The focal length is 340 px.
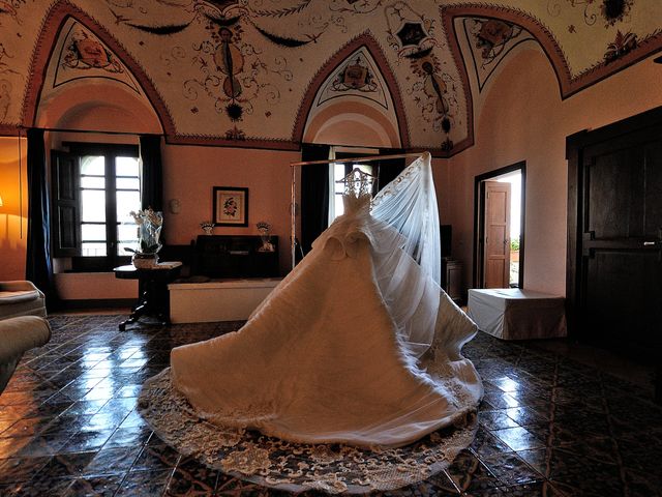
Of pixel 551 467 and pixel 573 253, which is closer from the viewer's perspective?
pixel 551 467

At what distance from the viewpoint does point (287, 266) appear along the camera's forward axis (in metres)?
6.43

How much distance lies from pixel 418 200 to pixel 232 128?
434 cm

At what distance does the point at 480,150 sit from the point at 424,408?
16.3 ft

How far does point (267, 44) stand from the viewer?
529 centimetres

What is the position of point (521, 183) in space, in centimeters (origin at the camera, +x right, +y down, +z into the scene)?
(269, -91, 482)

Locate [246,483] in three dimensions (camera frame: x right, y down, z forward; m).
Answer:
(-0.39, 1.07, 1.56)

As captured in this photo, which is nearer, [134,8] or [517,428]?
[517,428]

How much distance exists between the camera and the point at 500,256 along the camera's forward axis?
605 cm

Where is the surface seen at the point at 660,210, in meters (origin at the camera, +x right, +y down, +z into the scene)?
(2.95, -0.34, 3.06)

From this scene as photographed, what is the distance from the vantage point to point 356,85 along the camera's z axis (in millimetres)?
6230

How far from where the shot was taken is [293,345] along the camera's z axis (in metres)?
2.26

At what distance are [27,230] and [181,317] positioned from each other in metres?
3.26

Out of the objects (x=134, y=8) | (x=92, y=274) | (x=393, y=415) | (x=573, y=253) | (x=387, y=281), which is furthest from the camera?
(x=92, y=274)

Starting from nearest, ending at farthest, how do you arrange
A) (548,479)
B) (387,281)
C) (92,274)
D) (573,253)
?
(548,479), (387,281), (573,253), (92,274)

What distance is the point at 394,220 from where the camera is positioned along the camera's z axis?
2.84 metres

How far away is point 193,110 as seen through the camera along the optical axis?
582cm

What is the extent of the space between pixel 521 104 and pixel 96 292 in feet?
24.3

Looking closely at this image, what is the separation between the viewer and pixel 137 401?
2396mm

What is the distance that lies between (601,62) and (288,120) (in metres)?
4.43

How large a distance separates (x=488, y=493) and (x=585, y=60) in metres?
4.35

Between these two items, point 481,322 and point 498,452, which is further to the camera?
point 481,322

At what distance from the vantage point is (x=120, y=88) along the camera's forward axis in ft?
18.9
